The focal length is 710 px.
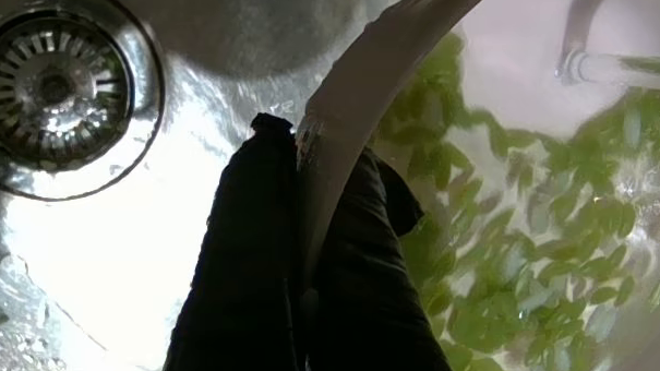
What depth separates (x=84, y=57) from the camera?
1.160 feet

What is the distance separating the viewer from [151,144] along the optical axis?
1.231 feet

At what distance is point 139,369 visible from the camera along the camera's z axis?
404 millimetres

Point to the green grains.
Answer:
(539, 254)

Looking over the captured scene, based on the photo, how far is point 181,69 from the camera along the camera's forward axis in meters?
0.371

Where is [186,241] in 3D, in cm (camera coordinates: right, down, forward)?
(-8.0, 3.2, 39.7)

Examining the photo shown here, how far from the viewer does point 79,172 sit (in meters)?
0.366

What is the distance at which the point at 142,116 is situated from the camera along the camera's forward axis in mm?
370

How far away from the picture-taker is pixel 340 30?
1.299 feet

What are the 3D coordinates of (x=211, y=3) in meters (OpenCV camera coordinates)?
(-0.060, -0.093, 0.367)

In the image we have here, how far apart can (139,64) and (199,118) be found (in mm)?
42

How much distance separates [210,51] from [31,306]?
169 millimetres

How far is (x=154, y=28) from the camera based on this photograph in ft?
1.184
